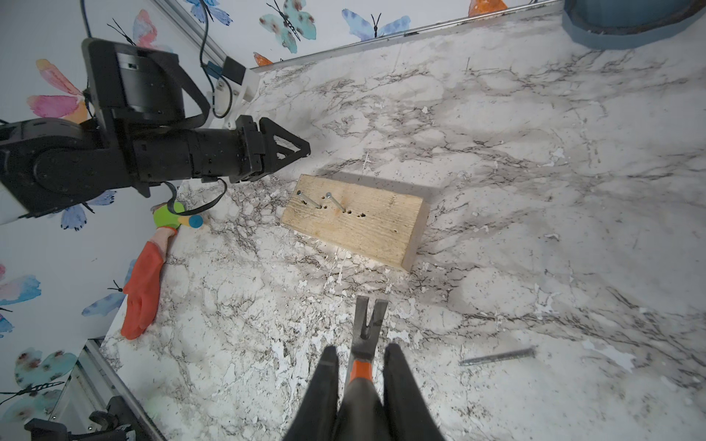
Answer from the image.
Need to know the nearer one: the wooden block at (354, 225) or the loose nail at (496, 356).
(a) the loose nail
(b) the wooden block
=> a
